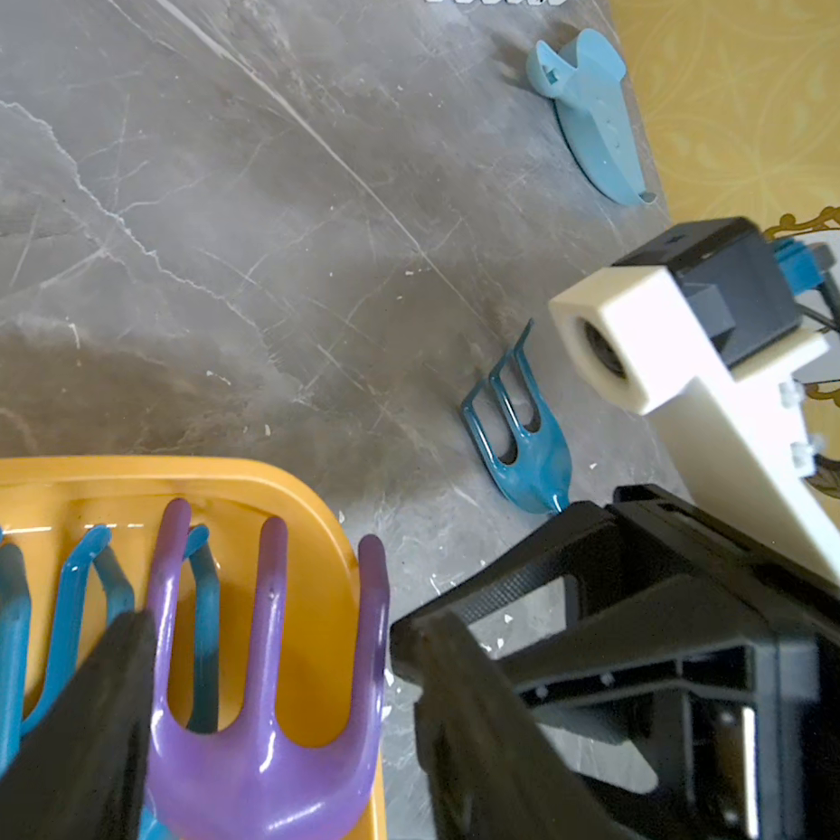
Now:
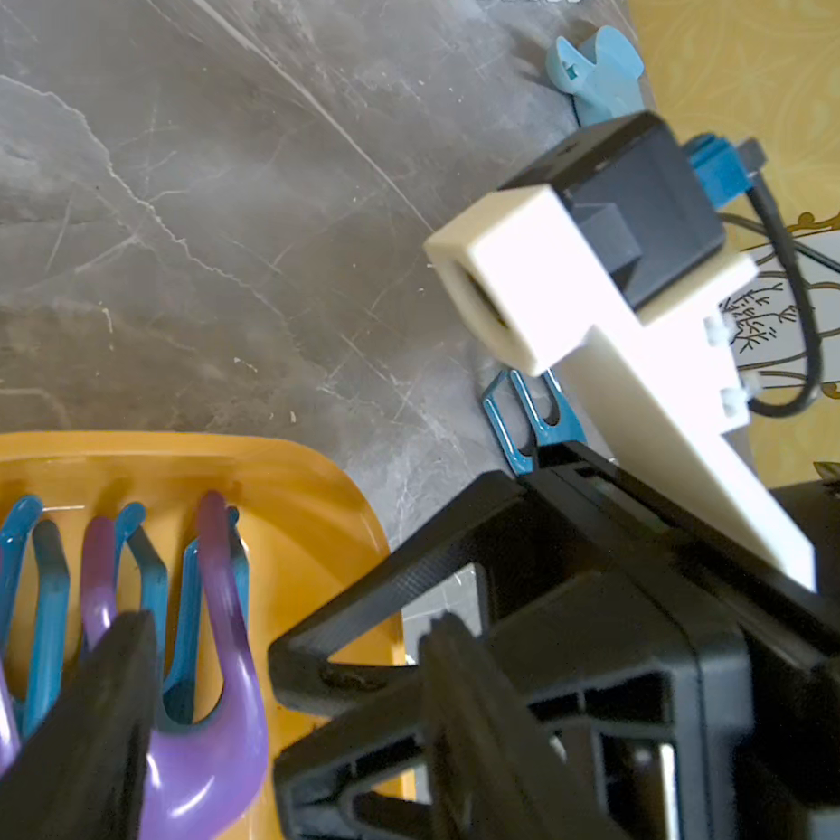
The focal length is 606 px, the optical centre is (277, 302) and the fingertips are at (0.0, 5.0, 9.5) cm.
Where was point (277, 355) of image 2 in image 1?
[251, 368]
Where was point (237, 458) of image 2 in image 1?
[209, 479]
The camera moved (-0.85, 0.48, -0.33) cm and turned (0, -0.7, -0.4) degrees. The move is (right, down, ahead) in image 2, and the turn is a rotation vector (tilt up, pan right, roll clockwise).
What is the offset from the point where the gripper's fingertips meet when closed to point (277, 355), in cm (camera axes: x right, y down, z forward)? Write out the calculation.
Match in image 1: (251, 368)
Lens distortion: small
Corrected for the turn = (251, 368) rotated by (0, 0.7, 0.4) degrees = (258, 368)
Disparity in x = 258 - 277 = -19 px
Pixels from centre = 258 - 277 = -19 px
Depth = (focal length × move right - pixels from centre × move ahead) / disparity = (606 × (-0.85) - (-19) × (-0.33)) / (-19) = (-515.1 - 6.27) / (-19) = -521.37 / (-19) = 27.4 cm
Right of the camera ≈ 0.0 cm
Down from the camera ≈ 2.2 cm
From the fingertips = (right, down, depth) - fingertips = (0.0, 2.2, 27.4) - (0.0, 5.0, 9.5) = (0.0, -2.8, 17.9) cm
Between the fingers? no
